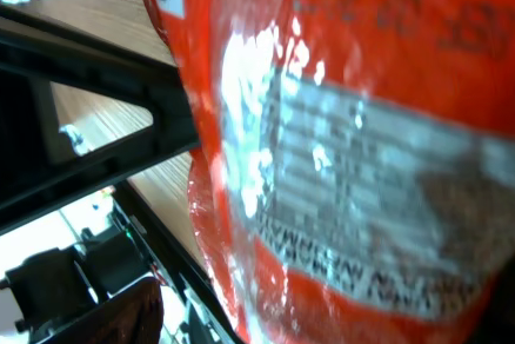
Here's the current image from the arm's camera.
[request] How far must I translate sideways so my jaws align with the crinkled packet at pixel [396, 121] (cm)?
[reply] right 1.4
